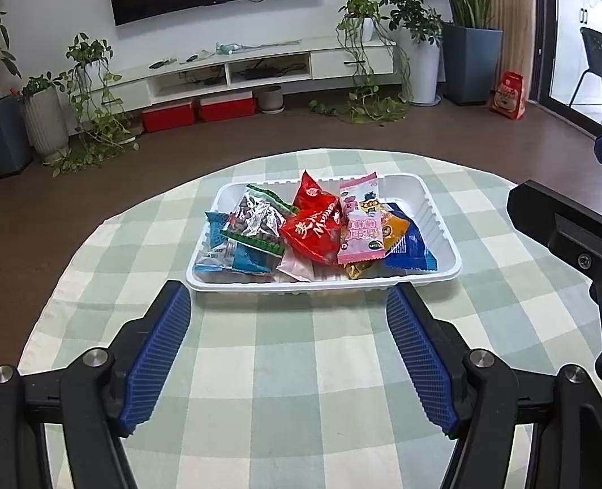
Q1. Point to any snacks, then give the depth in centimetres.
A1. [310, 231], 40 centimeters

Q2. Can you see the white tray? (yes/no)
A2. yes

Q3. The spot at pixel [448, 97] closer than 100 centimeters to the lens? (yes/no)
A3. no

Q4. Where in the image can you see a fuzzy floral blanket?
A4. I don't see the fuzzy floral blanket anywhere in the frame.

